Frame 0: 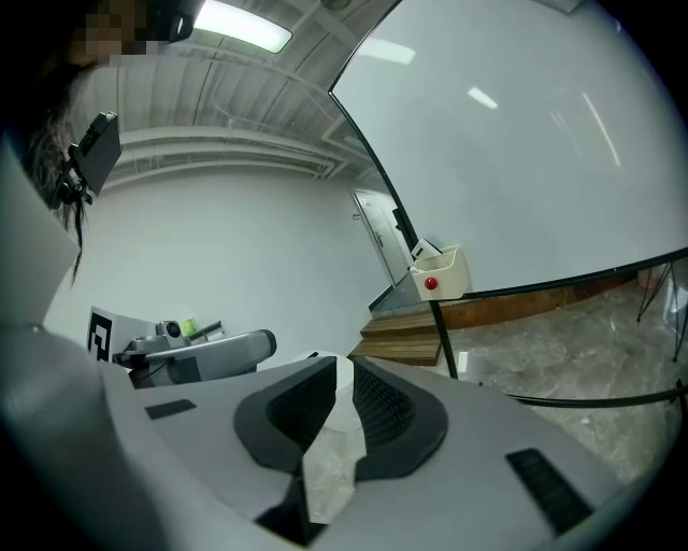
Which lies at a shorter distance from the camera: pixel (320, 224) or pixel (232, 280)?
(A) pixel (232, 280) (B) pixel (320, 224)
A

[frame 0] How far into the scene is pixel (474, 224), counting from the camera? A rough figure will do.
0.3 meters

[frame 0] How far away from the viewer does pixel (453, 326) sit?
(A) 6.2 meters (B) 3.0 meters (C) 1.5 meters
C

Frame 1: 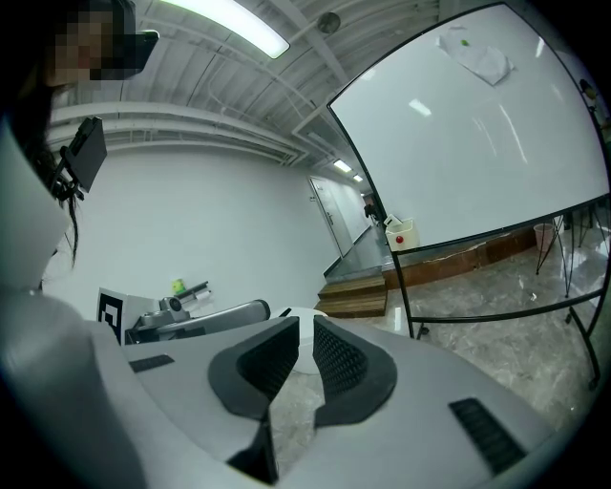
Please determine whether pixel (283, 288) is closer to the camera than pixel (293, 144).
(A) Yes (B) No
A

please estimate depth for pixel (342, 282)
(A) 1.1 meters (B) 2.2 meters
B

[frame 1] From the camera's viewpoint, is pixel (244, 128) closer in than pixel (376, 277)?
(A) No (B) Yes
B

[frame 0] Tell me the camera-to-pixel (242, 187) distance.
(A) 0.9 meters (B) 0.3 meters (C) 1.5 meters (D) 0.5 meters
C

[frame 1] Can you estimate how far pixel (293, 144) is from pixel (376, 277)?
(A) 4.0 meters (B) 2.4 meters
B

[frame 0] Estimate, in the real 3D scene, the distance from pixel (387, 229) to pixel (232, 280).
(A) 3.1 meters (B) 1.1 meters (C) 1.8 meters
A

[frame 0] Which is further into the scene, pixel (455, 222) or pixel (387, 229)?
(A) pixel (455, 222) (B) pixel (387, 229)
B

